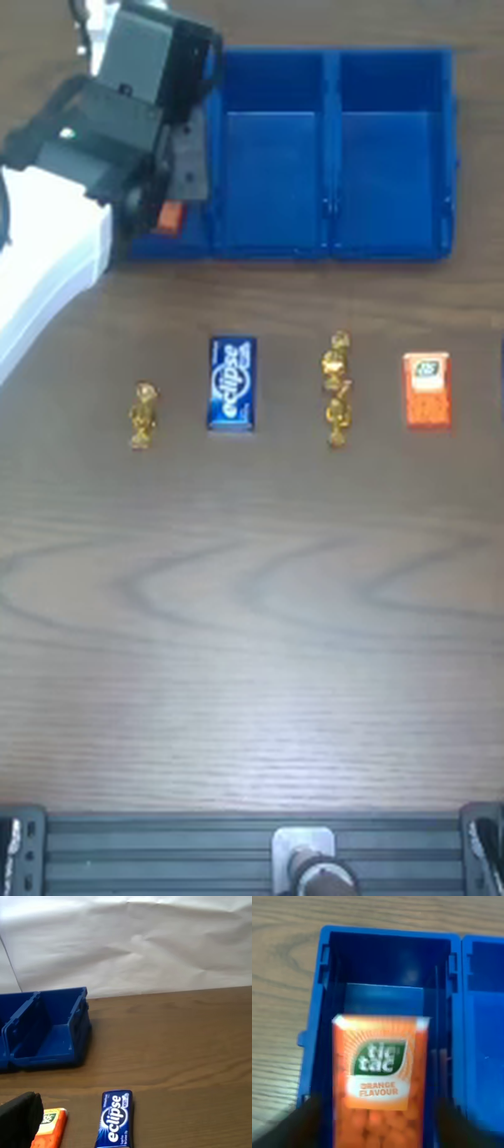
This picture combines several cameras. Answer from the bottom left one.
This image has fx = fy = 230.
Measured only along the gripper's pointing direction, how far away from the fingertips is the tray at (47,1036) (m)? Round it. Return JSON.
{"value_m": 0.31}
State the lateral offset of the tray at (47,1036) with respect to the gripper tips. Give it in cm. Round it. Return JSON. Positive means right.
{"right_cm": -21}
